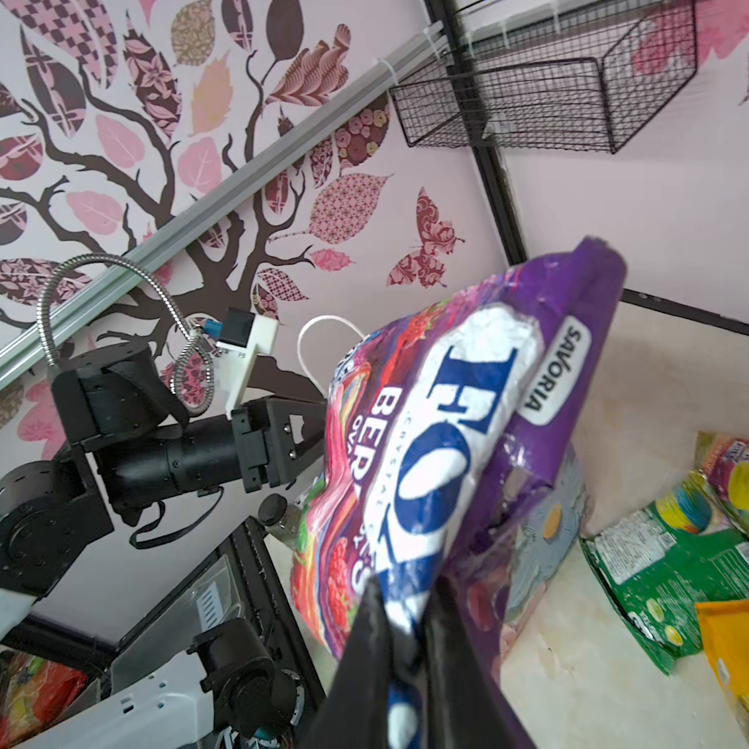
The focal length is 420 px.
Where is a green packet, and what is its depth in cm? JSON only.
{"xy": [671, 557], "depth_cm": 41.9}
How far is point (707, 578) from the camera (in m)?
0.39
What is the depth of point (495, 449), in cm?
9.1
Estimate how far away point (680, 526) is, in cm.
42.8
